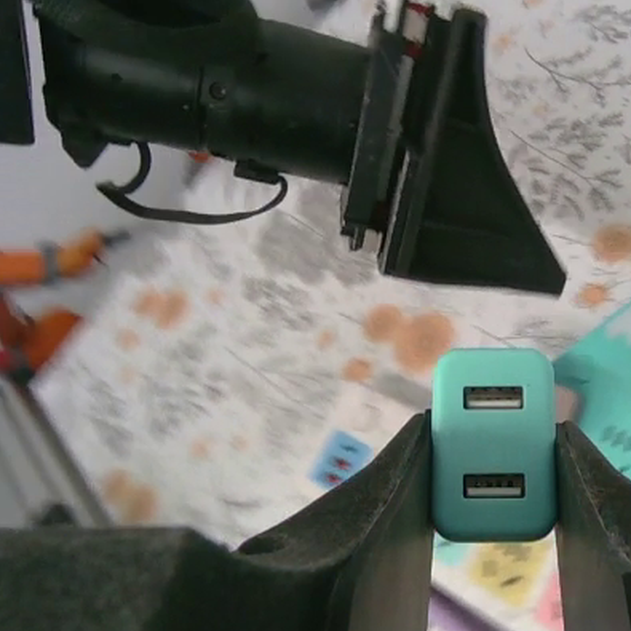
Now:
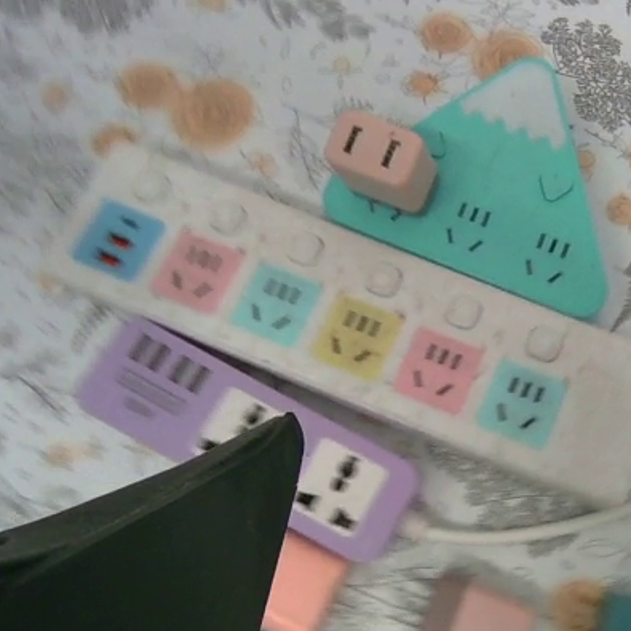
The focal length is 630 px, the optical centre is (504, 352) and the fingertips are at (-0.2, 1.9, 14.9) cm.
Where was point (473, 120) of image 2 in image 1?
[618, 343]
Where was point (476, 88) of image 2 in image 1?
[622, 310]
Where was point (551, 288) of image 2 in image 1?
out of view
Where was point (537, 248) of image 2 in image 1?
out of view
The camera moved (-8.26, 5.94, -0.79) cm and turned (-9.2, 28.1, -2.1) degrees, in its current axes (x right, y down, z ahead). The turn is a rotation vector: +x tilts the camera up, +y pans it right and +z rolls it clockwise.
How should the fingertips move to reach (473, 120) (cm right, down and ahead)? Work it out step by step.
Match in image 1: (618, 343)
Lens distortion: small
Corrected for the turn = (618, 343) rotated by (9.2, -28.1, 2.1) degrees = (302, 235)
Disparity in x = 302 - 473 = -171 px
Pixels from centre = 302 - 504 = -202 px
Depth = (focal length * move right - pixels from centre * move ahead) / disparity = (630 * (-8.26) - (-202) * (-0.79)) / (-171) = (-5203.8 - 159.58) / (-171) = -5363.38 / (-171) = 31.4 cm
Right of the camera = (x - centre x) * depth / focal length = (473 - 504) * 31.4 / 630 = -1.5 cm
Down from the camera = (y - centre y) * depth / focal length = (120 - 352) * 31.4 / 630 = -11.6 cm
From the fingertips = (right, down, depth) - fingertips = (-1.5, -11.6, 31.4) - (-0.2, 1.9, 14.9) = (-1.3, -13.5, 16.5) cm
Would closing now pinch that exact spot? no
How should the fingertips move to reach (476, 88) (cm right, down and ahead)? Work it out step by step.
Match in image 1: (622, 310)
Lens distortion: small
Corrected for the turn = (622, 310) rotated by (9.2, -28.1, 2.1) degrees = (307, 200)
Disparity in x = 307 - 476 = -169 px
Pixels from centre = 307 - 504 = -197 px
Depth = (focal length * move right - pixels from centre * move ahead) / disparity = (630 * (-8.26) - (-197) * (-0.79)) / (-169) = (-5203.8 - 155.63) / (-169) = -5359.43 / (-169) = 31.7 cm
Right of the camera = (x - centre x) * depth / focal length = (476 - 504) * 31.7 / 630 = -1.4 cm
Down from the camera = (y - centre y) * depth / focal length = (88 - 352) * 31.7 / 630 = -13.3 cm
From the fingertips = (right, down, depth) - fingertips = (-1.4, -13.3, 31.7) - (-0.2, 1.9, 14.9) = (-1.2, -15.2, 16.8) cm
Would closing now pinch that exact spot? no
